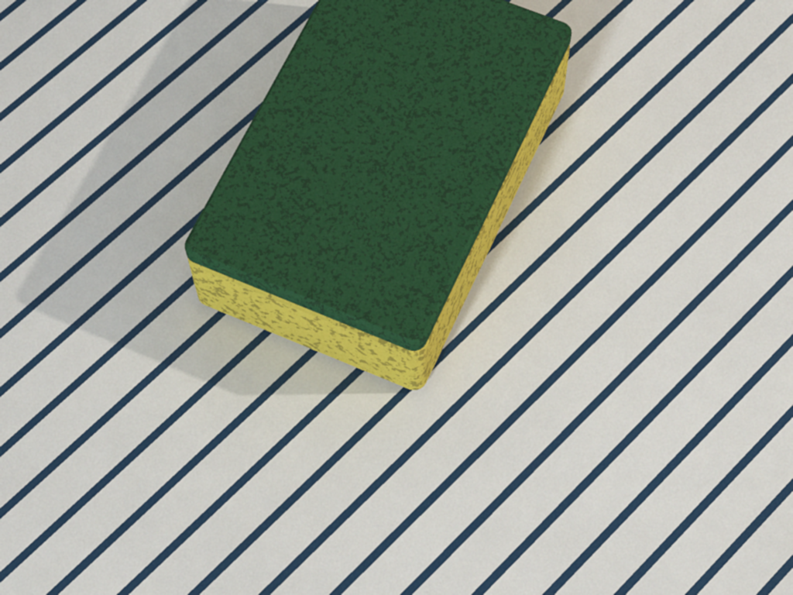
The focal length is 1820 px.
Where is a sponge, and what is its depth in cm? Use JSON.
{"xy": [379, 176], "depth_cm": 49.3}
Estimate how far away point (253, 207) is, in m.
0.490
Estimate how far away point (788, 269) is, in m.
0.518
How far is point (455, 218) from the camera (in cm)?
48.8
